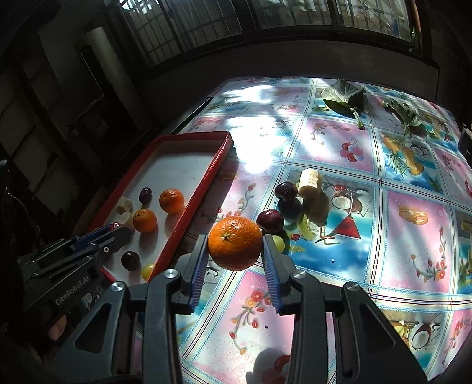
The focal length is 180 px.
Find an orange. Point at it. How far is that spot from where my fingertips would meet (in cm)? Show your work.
Where the fingertips would meet: at (235, 244), depth ≈ 12.9 cm
Orange: at (235, 240), depth ≈ 10.7 cm
Ahead = object depth − fingertip depth = 10.7 − 12.9 = -2.2 cm
Right of the fingertips ≈ 0.0 cm
Down from the fingertips ≈ -0.9 cm
Total distance = √(ahead² + right² + down²) = √((-2.2)² + 0.0² + (-0.9)²) = 2.4 cm
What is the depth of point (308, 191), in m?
0.196
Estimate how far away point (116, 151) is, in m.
1.327
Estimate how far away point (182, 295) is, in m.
0.069
